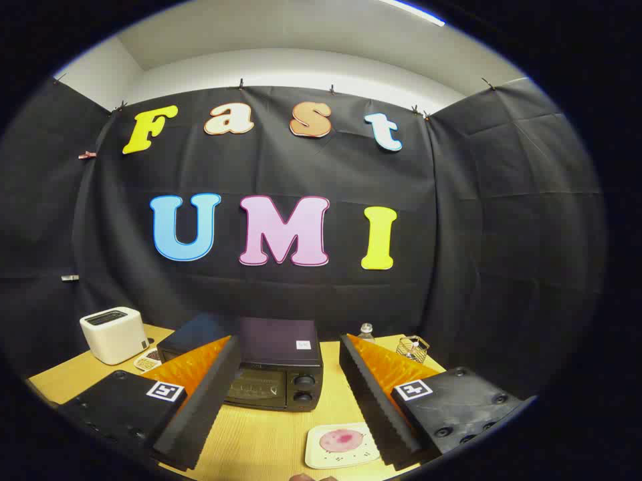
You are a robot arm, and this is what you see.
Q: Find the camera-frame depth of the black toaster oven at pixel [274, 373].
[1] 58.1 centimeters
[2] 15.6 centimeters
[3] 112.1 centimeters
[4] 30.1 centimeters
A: 4
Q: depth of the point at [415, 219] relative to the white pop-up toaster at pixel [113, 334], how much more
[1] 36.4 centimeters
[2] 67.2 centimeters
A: 2
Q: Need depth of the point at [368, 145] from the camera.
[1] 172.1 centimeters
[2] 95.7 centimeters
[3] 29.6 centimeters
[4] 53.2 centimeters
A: 2
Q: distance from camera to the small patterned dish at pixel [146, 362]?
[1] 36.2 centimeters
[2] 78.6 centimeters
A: 1
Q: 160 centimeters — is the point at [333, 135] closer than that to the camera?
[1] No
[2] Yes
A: 2
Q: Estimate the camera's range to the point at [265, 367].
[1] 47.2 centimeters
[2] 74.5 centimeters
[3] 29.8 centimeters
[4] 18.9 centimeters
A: 3
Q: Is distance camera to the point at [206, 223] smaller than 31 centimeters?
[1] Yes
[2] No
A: 2
